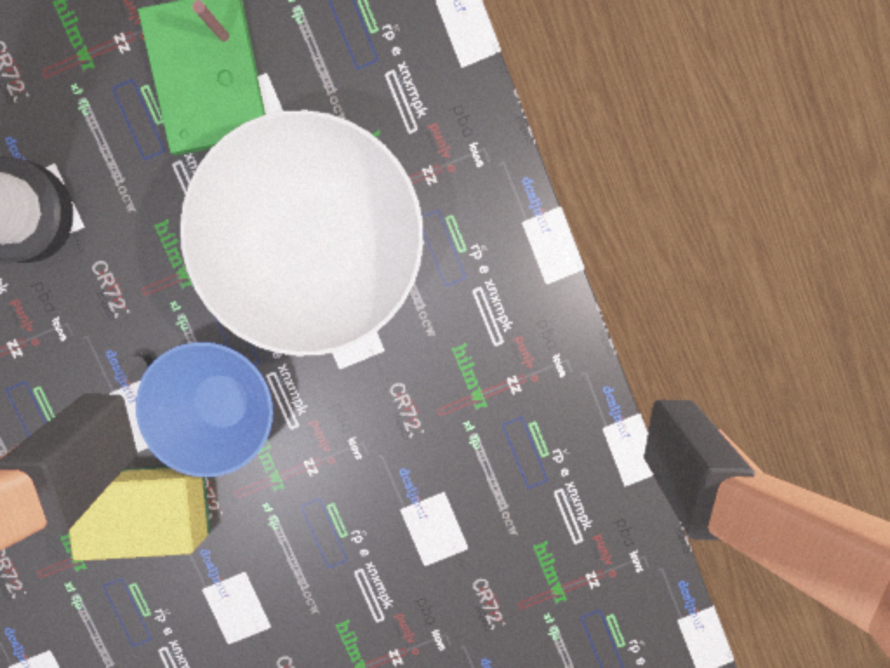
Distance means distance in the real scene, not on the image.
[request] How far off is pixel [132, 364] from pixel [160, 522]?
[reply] 14cm
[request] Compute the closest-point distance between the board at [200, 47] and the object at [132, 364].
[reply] 18cm
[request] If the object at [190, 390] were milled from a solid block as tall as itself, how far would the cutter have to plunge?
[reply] 4cm
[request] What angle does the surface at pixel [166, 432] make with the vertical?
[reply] 41°
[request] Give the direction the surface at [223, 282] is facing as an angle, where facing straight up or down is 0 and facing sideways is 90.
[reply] 59°
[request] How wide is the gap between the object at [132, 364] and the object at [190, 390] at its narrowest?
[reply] 2cm
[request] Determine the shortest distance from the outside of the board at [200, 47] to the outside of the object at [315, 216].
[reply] 3cm
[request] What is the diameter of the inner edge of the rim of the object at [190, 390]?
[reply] 11cm
